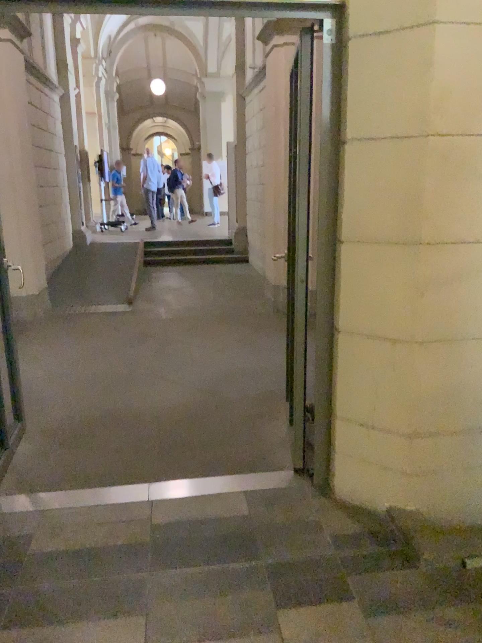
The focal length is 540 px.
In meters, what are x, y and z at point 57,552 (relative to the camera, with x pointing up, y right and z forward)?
(-0.98, -0.75, 2.22)

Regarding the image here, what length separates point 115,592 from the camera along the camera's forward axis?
6.52ft

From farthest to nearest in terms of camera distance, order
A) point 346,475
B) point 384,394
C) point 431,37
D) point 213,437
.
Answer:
point 213,437 → point 346,475 → point 384,394 → point 431,37

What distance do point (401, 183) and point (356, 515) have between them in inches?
57.7

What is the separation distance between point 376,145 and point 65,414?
8.46 ft

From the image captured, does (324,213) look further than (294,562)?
Yes

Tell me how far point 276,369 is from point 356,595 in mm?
2530

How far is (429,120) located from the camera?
201 centimetres

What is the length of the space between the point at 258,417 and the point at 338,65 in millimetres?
2146

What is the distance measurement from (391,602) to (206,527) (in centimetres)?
83

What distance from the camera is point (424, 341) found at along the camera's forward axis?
2209mm

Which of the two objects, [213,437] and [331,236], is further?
[213,437]

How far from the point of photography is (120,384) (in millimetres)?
4086

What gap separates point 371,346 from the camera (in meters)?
2.31

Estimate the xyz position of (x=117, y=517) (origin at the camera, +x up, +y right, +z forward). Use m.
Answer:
(-0.92, -0.56, 2.44)

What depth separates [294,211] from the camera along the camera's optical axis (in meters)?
3.21

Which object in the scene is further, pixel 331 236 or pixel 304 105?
pixel 304 105

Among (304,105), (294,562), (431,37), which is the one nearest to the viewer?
(431,37)

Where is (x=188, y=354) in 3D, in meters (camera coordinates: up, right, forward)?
(-0.35, -0.46, 4.77)

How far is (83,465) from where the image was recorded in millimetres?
2916

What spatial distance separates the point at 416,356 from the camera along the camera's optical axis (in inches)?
87.6

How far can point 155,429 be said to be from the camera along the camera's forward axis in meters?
3.34

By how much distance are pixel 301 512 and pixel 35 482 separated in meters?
1.36
